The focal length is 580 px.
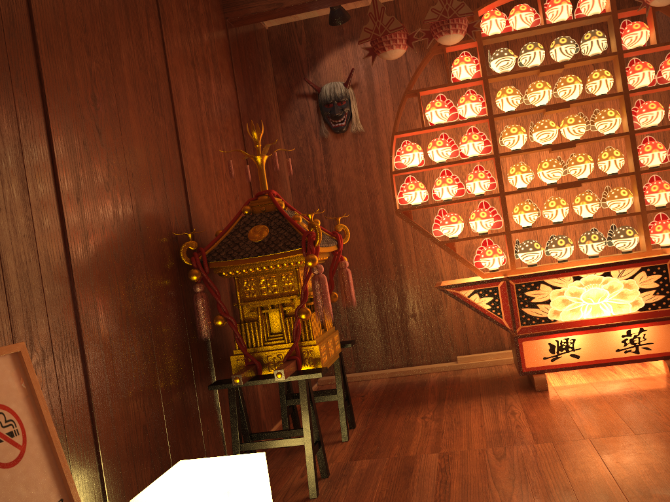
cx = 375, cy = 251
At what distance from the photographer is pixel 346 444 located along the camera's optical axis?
2689 mm

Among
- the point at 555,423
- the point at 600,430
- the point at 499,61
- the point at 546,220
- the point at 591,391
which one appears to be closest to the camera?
the point at 600,430

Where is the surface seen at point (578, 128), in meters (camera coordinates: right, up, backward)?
(1.12, 0.68, -3.19)

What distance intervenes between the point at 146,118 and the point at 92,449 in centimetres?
123

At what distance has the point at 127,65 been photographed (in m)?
2.17

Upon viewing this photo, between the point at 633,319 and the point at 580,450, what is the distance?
109 centimetres

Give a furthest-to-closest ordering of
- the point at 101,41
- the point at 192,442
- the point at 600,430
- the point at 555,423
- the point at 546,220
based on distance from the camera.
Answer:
the point at 546,220, the point at 555,423, the point at 600,430, the point at 192,442, the point at 101,41

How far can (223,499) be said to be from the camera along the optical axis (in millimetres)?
1494

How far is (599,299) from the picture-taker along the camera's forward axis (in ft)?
10.1

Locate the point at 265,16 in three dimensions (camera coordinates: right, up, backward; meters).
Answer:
(-0.62, 1.34, -3.29)

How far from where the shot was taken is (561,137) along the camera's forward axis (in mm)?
3804

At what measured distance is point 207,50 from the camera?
2951 mm

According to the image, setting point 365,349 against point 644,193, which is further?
point 365,349

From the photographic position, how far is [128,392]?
1.87 metres

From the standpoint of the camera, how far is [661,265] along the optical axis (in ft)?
9.93

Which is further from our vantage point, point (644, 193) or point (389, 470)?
point (644, 193)

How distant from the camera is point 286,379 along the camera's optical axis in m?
2.20

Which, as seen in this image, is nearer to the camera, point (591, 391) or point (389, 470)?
point (389, 470)

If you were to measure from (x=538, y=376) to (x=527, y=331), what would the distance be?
246 millimetres

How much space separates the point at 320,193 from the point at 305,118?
21.2 inches

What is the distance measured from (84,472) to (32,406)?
1.21ft

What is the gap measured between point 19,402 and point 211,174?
5.29ft

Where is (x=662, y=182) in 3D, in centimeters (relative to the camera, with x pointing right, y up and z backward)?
(156, 38, -315)
